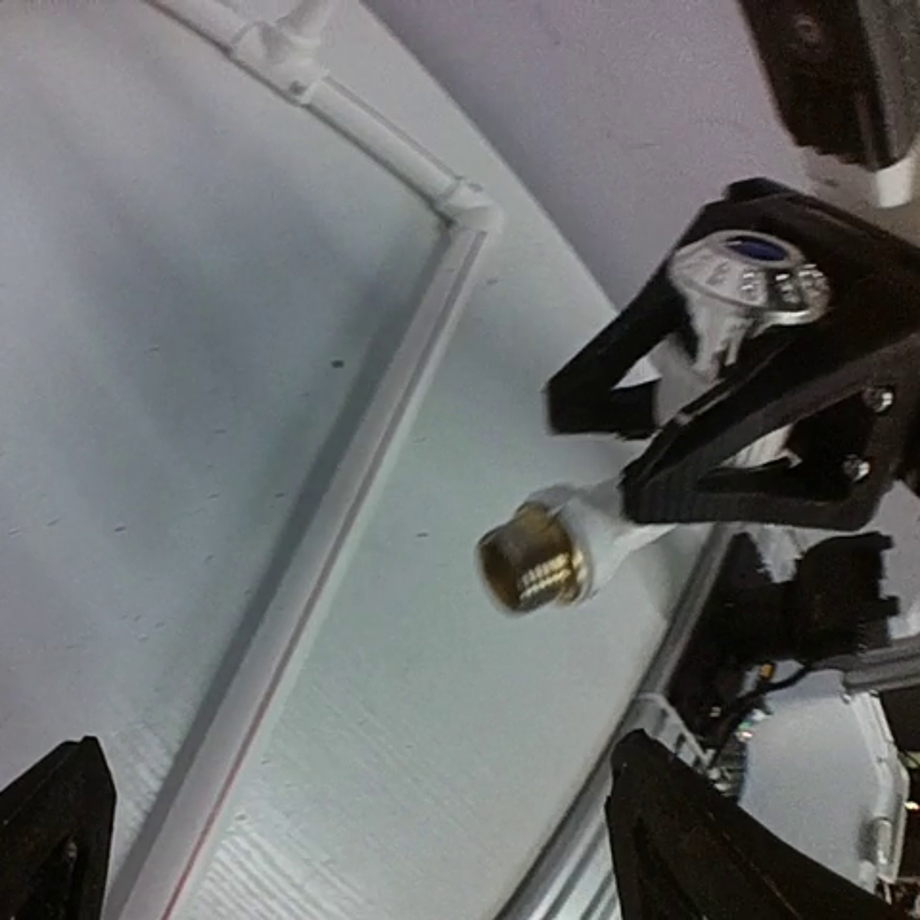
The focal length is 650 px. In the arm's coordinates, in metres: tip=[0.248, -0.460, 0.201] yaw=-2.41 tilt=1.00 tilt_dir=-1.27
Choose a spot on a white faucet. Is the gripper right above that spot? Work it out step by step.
White faucet: pixel (610, 524)
Where the gripper would land: (115, 733)
Error right in the image: about 0.055 m
Error up in the image: about 0.049 m
Image right, in the arm's axes = (cos(yaw), sin(yaw)) = (cos(-2.41), sin(-2.41)) = (-0.744, -0.668)
Image up, in the arm's axes = (-sin(yaw), cos(yaw)) = (0.668, -0.744)
Move = error right * image right + error up * image up = 0.055 * (-0.744, -0.668) + 0.049 * (0.668, -0.744) = (-0.008, -0.073) m
Target = tip + move = (0.248, -0.460) + (-0.008, -0.073) = (0.240, -0.533) m
Length of the move = sqrt((-0.008)^2 + (-0.073)^2) = 0.073 m
Lined up (within 0.02 m)? 0.073 >= 0.02, so no
